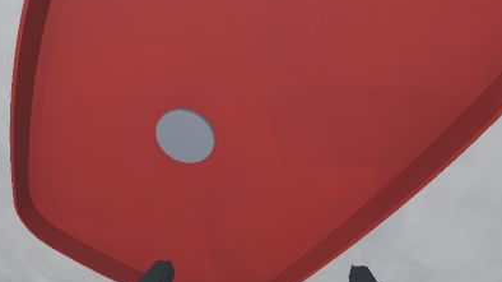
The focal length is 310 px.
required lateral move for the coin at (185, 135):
left
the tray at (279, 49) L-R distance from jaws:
right by 0.7 centimeters
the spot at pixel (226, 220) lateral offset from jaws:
left by 1.7 centimeters
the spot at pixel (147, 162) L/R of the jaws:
left
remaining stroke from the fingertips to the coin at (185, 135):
2.8 centimeters
